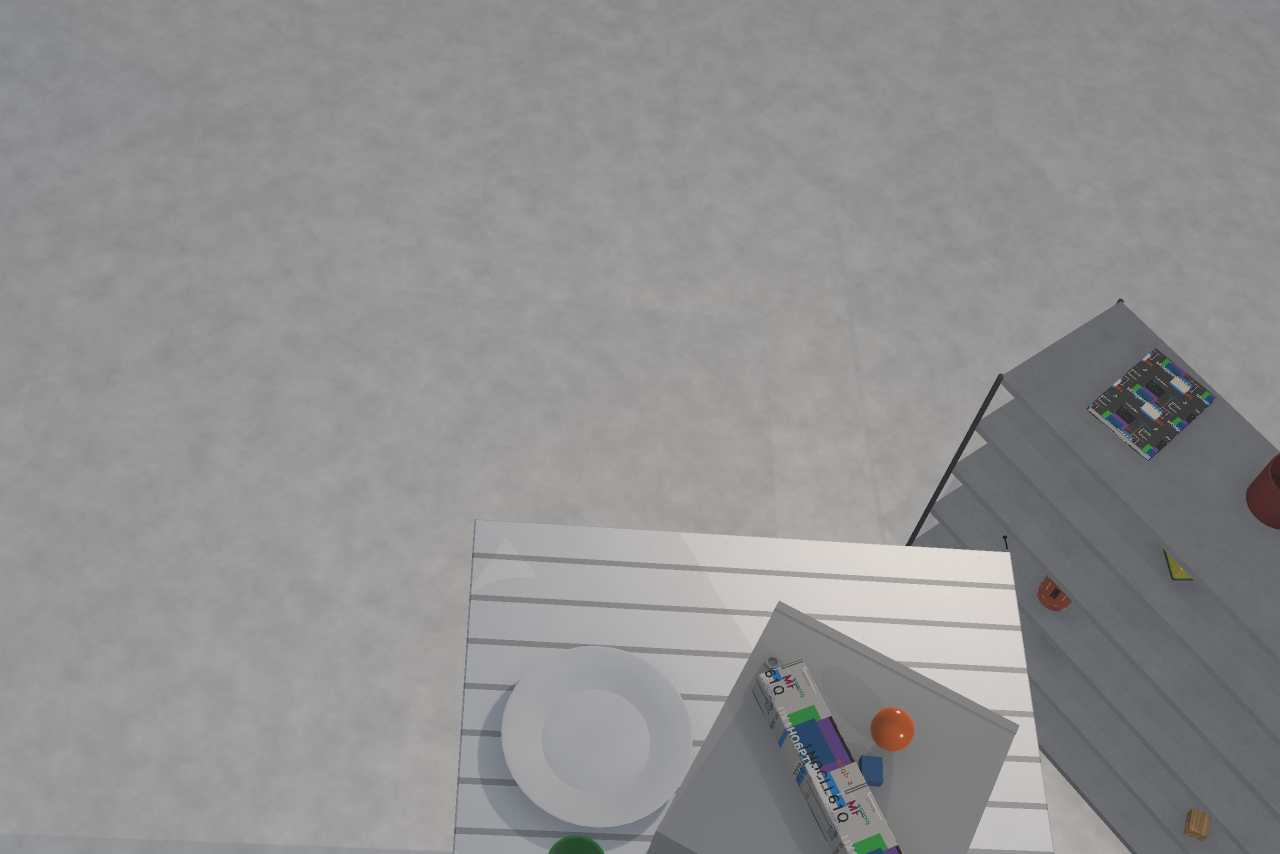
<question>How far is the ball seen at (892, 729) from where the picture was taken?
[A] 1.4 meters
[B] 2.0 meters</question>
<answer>A</answer>
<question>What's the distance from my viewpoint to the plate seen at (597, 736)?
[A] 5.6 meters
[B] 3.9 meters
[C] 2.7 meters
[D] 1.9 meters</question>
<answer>D</answer>
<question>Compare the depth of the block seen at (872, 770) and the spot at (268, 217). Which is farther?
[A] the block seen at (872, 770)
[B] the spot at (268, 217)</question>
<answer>B</answer>
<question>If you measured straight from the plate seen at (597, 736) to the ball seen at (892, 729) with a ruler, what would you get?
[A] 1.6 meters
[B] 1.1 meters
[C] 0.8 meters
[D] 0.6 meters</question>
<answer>D</answer>
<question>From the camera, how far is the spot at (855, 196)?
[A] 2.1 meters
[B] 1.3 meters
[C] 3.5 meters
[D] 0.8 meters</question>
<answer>C</answer>
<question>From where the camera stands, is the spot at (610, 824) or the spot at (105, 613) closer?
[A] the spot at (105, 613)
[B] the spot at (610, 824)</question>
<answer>B</answer>
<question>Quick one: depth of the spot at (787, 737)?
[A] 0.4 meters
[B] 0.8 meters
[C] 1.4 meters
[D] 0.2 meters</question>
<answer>C</answer>
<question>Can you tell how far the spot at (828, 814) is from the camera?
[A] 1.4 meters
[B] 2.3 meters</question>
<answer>A</answer>
